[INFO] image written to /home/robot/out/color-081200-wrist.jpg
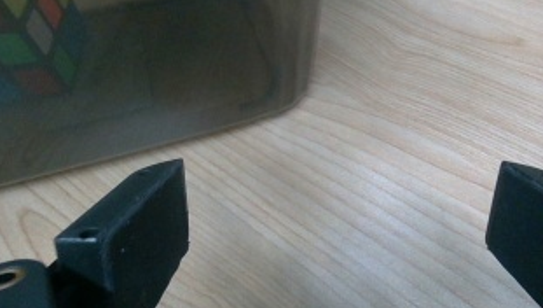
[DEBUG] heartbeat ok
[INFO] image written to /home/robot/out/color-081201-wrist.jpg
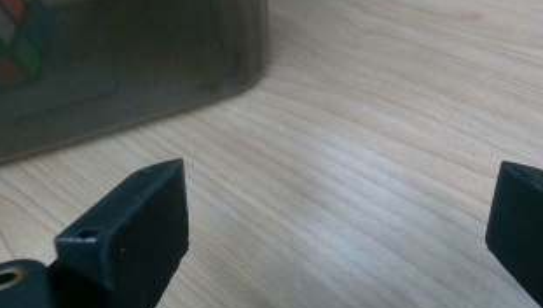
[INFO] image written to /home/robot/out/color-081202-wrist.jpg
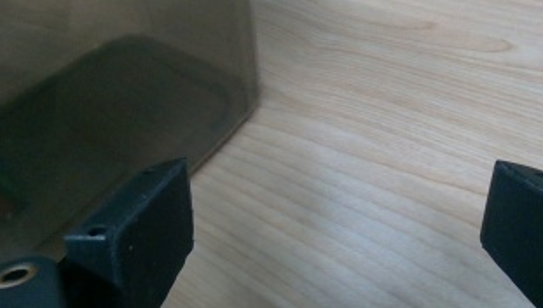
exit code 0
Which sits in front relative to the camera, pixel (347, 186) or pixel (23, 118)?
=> Pixel (23, 118).
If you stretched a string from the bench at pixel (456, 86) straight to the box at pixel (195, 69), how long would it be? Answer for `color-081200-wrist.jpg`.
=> About 13.1 centimetres.
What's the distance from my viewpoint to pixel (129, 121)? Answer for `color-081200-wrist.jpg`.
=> About 18.0 centimetres.
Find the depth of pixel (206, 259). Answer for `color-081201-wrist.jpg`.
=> About 13.5 centimetres.
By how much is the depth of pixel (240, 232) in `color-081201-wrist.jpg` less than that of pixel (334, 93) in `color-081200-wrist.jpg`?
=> 4.3 centimetres.
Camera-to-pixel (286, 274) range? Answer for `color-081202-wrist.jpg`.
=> About 13.1 centimetres.
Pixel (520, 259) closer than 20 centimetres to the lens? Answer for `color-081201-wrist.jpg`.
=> Yes.
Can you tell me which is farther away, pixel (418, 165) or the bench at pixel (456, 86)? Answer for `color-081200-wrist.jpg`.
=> The bench at pixel (456, 86).
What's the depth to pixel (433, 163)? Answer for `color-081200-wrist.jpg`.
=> About 15.4 centimetres.
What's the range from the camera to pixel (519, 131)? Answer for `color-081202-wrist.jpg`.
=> About 15.3 centimetres.
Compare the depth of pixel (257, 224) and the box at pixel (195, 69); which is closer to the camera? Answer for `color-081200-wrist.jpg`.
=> Pixel (257, 224).
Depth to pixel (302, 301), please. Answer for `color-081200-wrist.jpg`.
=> About 12.5 centimetres.
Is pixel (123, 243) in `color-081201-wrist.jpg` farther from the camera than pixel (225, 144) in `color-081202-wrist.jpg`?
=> No.
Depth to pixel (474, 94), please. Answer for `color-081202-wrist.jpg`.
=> About 17.0 centimetres.
